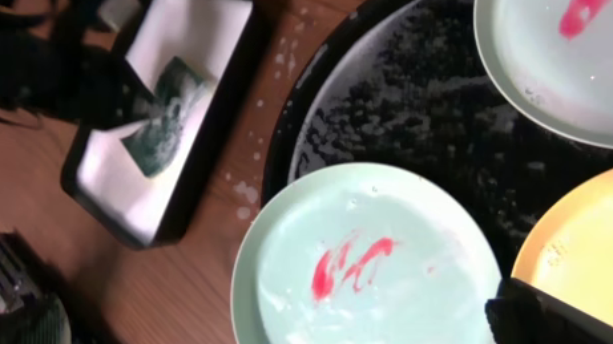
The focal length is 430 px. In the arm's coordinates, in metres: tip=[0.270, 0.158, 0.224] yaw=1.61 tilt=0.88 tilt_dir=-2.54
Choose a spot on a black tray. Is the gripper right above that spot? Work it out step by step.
Black tray: at (418, 100)
Spot straight below the gripper: (455, 300)
Gap right in the picture ~ -0.011 m
Gap up in the picture ~ 0.144 m
Picture right, in the arm's axes = (cos(yaw), sin(yaw)) = (cos(1.61), sin(1.61)) = (-0.039, 0.999)
Picture up, in the arm's axes = (-sin(yaw), cos(yaw)) = (-0.999, -0.039)
Move = gap right * picture right + gap up * picture up = -0.011 * (-0.039, 0.999) + 0.144 * (-0.999, -0.039) = (-0.143, -0.017) m
Goal = tip + move = (0.270, 0.158) + (-0.143, -0.017) = (0.127, 0.141) m
Length of the move = sqrt((-0.143)**2 + (-0.017)**2) = 0.144 m
Lined up (within 0.02 m)? 0.144 >= 0.02, so no
